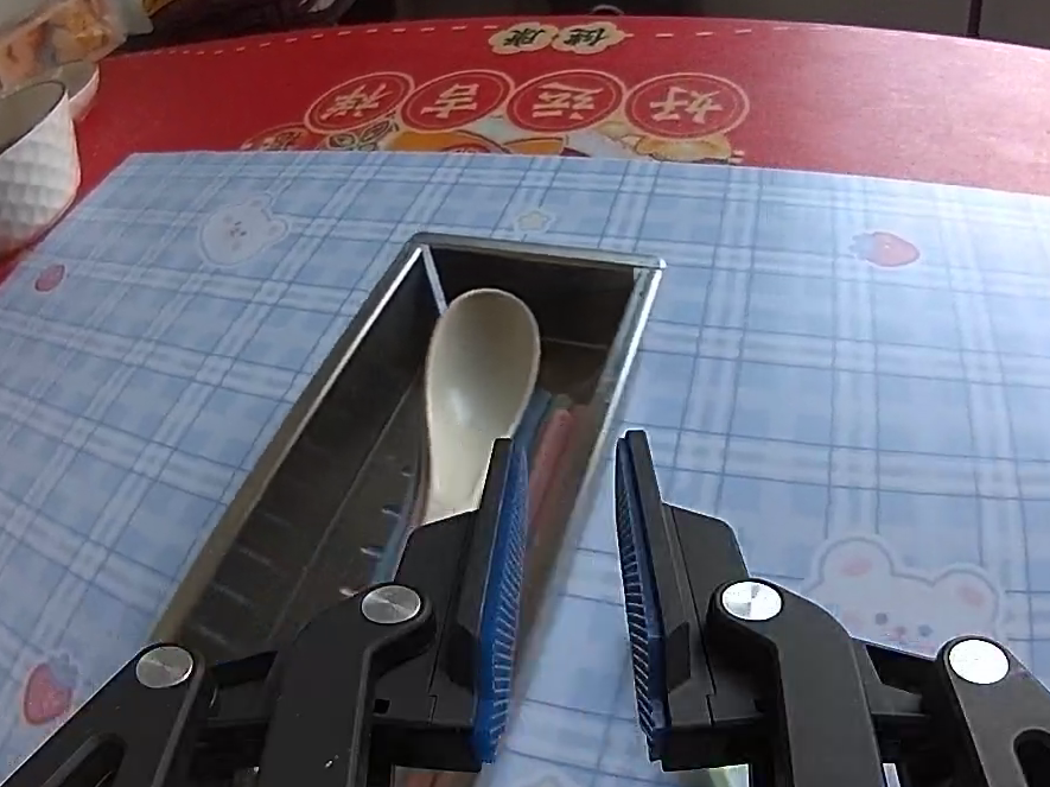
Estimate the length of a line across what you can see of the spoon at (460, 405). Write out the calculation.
Real span ≈ 3.2 cm
Endpoints: (424, 404), (524, 409)
Span in the image = √((524 − 424)² + (409 − 404)²) = 100 px
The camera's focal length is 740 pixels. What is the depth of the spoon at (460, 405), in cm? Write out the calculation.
Distance from the camera = focal length × real span / span in the image = 740 × 3.2 / 100 = 23.7 cm
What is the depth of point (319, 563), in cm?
21.6
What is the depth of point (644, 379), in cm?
26.1
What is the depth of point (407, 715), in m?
0.065
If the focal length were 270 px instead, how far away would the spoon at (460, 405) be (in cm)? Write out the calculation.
Distance from the camera = focal length × real span / span in the image = 270 × 3.2 / 100 = 8.6 cm
